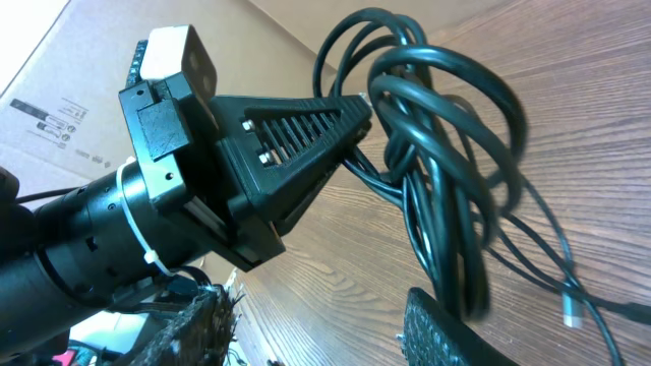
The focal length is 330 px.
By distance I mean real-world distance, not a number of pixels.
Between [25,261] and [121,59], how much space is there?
872 mm

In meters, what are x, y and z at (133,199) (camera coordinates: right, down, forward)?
(-0.077, 0.008, 0.133)

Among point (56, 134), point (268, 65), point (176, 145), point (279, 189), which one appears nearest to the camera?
point (176, 145)

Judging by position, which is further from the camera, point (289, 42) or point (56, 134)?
point (289, 42)

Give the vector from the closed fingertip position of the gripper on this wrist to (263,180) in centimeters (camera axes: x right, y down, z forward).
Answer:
(-2.4, -3.5, 4.3)

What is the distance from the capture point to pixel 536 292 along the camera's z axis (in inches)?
13.01

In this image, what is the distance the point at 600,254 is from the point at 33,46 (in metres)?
1.096

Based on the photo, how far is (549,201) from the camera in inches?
14.13

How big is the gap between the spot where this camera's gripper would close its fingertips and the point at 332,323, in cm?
50.1

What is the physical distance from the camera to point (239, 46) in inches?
37.53

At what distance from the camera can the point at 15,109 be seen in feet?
2.407

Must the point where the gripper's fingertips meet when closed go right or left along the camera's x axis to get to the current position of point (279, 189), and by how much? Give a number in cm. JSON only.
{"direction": "left", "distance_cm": 1.8}

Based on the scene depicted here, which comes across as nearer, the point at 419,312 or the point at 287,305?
the point at 419,312

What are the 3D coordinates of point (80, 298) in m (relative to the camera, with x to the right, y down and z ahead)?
(-0.100, 0.048, 0.135)

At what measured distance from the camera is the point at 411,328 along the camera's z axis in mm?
88

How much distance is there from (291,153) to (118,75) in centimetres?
86.9

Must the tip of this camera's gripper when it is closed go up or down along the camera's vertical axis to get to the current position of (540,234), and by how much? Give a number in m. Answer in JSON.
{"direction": "down", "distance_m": 0.022}

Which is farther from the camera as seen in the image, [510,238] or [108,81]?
[108,81]

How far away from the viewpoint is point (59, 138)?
30.19 inches

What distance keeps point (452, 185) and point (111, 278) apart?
0.138 meters

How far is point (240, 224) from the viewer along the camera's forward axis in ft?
0.451

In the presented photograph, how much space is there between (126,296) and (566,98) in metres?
0.482

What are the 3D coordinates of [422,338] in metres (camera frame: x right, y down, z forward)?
(0.024, 0.038, 0.080)

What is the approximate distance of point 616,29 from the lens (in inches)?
15.13

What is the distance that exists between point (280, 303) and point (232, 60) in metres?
0.677

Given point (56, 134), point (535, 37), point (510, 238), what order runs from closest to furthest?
point (510, 238) → point (535, 37) → point (56, 134)

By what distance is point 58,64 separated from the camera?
2.528 ft
